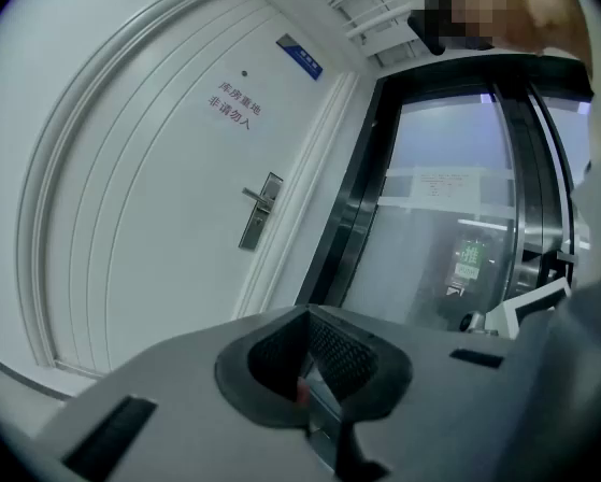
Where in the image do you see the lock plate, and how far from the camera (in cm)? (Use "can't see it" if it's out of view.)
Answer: (260, 210), 64 centimeters
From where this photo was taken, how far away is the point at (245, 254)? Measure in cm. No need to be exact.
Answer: 64 centimeters
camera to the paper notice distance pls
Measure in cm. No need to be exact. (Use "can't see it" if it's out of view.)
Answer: 47 centimeters
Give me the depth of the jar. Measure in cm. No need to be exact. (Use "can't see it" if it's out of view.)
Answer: can't see it
